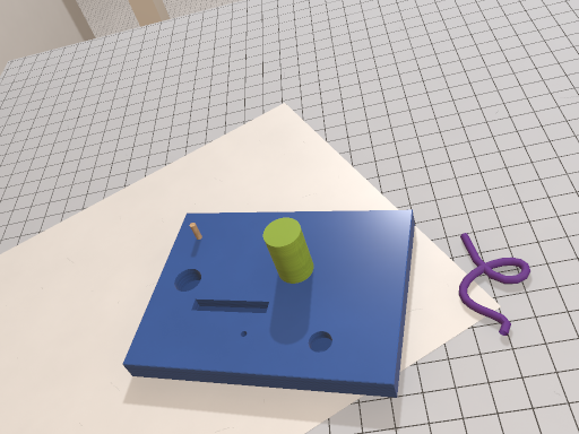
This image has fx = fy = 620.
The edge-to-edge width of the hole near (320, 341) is 16mm.
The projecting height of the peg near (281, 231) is 42mm.
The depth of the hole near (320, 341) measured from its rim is 8mm.
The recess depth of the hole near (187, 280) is 15mm.
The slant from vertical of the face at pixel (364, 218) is 90 degrees.
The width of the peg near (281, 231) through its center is 27mm.
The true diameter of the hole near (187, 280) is 22mm.
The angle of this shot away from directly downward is 46 degrees.
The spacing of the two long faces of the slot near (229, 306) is 10mm.
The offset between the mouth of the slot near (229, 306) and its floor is 9mm.
